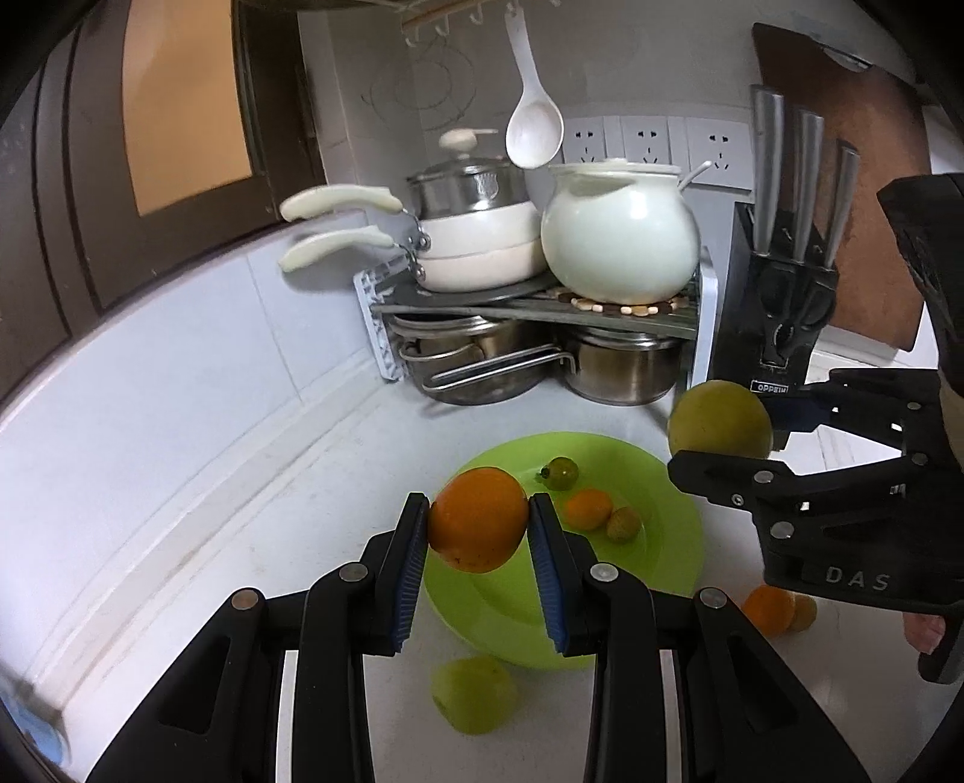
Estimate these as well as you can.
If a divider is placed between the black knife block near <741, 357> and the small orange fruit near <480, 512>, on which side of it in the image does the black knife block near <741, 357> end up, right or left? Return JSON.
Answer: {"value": "right"}
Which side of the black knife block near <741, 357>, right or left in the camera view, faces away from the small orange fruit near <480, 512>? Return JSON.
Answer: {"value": "right"}
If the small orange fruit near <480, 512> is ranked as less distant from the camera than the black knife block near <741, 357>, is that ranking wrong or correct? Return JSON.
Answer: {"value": "correct"}
